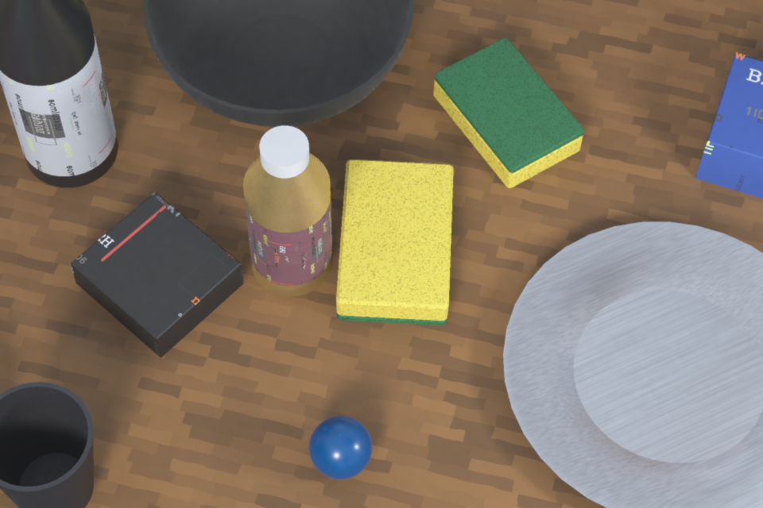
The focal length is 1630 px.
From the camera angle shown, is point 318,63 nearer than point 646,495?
No

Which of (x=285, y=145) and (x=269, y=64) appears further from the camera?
(x=269, y=64)

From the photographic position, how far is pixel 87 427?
961 mm

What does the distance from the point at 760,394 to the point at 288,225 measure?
1.072 feet

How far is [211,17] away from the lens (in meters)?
1.199

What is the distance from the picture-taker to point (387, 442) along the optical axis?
104.3 centimetres

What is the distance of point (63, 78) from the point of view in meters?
1.034

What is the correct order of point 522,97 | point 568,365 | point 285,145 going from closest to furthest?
point 285,145 → point 568,365 → point 522,97

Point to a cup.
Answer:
[45,447]

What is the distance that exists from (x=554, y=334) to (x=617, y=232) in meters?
0.089

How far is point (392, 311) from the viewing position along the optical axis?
3.517ft

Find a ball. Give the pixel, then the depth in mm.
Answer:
[340,447], 1000 mm

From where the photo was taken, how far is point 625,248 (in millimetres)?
1104

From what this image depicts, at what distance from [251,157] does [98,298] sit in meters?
0.154

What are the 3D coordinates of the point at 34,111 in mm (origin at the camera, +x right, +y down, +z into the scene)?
(-226, -93, 1059)

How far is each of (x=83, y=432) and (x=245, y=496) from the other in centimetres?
11.1

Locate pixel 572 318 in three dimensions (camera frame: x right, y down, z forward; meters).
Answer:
(0.127, 0.043, 1.082)

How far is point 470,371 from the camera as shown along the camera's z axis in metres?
1.070

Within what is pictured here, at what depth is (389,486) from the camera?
102.8 centimetres
